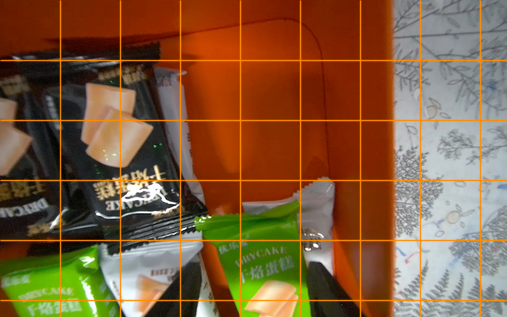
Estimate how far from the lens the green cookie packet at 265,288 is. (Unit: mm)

About 101 millimetres.

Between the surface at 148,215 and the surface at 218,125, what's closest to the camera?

The surface at 148,215.

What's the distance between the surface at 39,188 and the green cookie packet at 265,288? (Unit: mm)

About 115 millimetres.

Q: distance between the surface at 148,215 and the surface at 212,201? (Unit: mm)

About 39 millimetres.

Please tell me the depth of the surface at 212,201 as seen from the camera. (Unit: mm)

About 122 millimetres.

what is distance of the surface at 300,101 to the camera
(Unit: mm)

About 114 millimetres.

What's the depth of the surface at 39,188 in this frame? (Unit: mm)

About 87 millimetres.

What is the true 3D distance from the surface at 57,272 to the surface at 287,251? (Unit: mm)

About 111 millimetres.

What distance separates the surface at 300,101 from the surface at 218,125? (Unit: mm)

About 49 millimetres.

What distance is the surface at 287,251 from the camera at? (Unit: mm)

About 97 millimetres.

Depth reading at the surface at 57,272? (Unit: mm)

About 91 millimetres.

